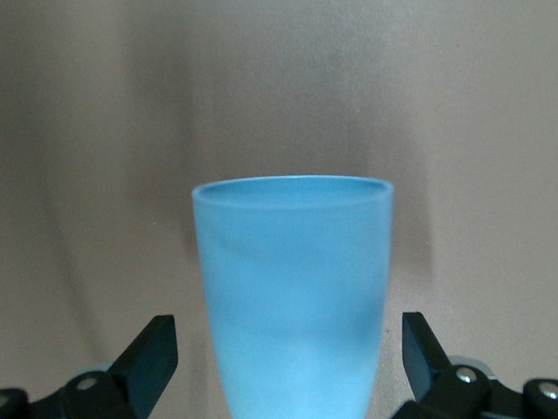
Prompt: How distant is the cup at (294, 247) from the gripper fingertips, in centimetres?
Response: 5.1 centimetres

